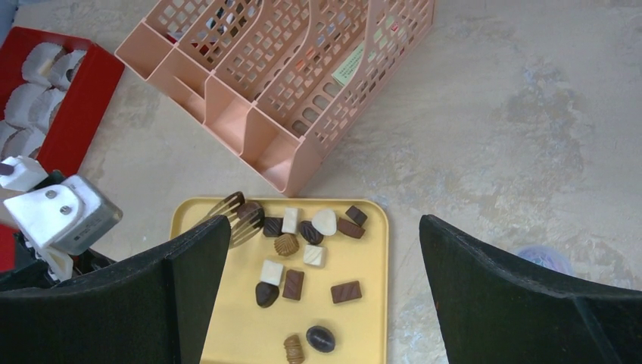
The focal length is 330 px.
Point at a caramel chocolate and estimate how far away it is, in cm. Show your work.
Location: (350, 229)
Edges: (338, 223), (362, 235)
Span in pixels = √((362 - 338)² + (235 - 223)²) = 27 px
Actual span ≈ 3.3 cm
Depth = focal length × actual span / span in pixels = 330 × 3.3 / 27 = 40.3 cm
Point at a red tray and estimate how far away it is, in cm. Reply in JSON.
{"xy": [81, 111], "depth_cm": 52.8}
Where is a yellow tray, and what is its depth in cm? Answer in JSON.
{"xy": [250, 329], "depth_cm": 42.1}
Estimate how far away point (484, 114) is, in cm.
41.8
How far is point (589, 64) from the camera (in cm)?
40.3
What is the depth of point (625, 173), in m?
0.368
